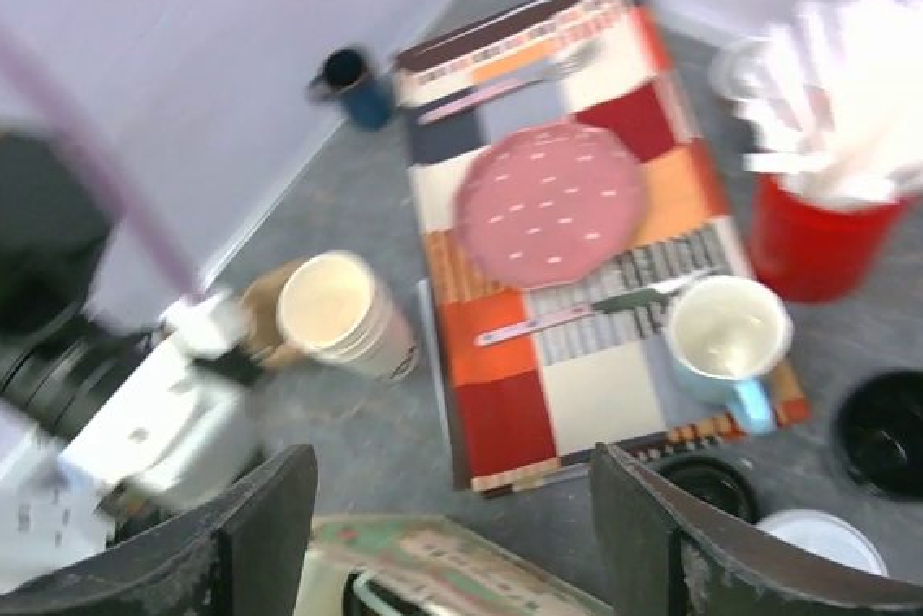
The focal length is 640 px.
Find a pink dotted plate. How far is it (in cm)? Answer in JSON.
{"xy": [553, 202], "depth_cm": 66.2}
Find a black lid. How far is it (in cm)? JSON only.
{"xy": [704, 478], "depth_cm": 49.5}
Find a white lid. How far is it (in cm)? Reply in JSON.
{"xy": [816, 532], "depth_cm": 41.6}
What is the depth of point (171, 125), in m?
0.71
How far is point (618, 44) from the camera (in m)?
0.70
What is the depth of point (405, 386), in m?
0.66
